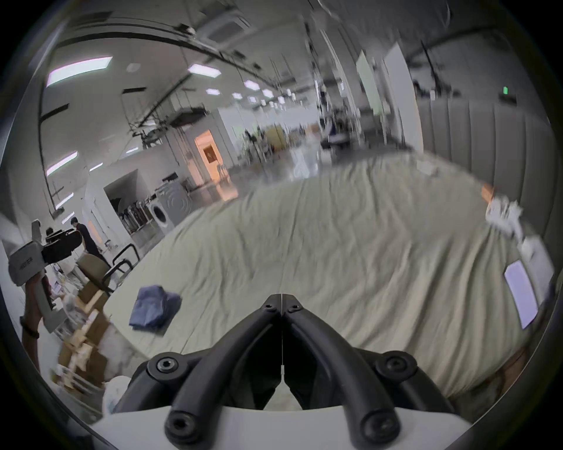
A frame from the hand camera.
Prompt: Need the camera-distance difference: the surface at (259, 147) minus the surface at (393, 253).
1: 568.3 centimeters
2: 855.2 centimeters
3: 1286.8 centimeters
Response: 1

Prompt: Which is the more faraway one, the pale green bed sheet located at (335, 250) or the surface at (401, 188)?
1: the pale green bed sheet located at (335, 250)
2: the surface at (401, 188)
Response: 2

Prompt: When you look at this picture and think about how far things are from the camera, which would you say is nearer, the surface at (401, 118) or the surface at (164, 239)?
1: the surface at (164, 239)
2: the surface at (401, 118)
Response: 1

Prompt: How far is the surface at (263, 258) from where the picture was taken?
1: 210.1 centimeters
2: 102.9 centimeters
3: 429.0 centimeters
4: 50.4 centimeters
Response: 4

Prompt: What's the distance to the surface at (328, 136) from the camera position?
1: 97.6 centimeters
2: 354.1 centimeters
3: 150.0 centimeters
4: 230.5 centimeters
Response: 2

